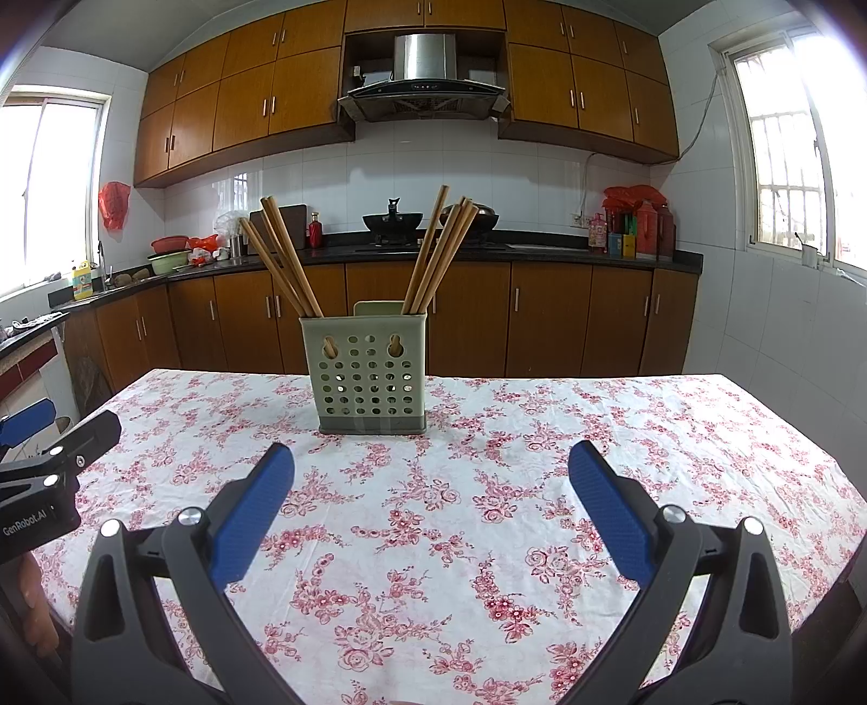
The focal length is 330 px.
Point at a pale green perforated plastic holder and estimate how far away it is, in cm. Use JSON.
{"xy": [371, 373], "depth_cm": 33.8}
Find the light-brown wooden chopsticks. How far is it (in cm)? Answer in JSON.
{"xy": [291, 252], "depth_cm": 27.3}
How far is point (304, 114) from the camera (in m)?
1.29
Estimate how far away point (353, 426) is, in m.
0.36
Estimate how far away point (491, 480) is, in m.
0.29
